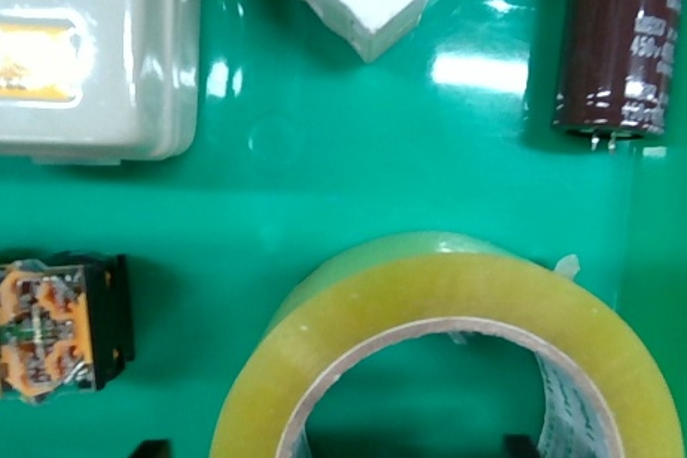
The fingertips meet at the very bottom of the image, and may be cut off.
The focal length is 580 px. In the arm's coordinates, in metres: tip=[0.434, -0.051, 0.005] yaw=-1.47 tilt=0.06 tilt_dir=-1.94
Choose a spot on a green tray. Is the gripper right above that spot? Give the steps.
Green tray: pixel (387, 153)
Going straight down, the gripper lands at: (340, 428)
Offset right in the image: about 0.016 m
Offset up in the image: about 0.084 m
Image right, in the arm's axes = (cos(yaw), sin(yaw)) = (cos(-1.47), sin(-1.47)) = (0.101, -0.995)
Image up, in the arm's axes = (-sin(yaw), cos(yaw)) = (0.995, 0.101)
Move = offset right * image right + offset up * image up = 0.016 * (0.101, -0.995) + 0.084 * (0.995, 0.101) = (0.085, -0.007) m
New position = tip + move = (0.434, -0.051) + (0.085, -0.007) = (0.519, -0.058) m
Length of the move = sqrt(0.085^2 + (-0.007)^2) = 0.085 m
Lined up (within 0.02 m)? 0.085 >= 0.02, so no
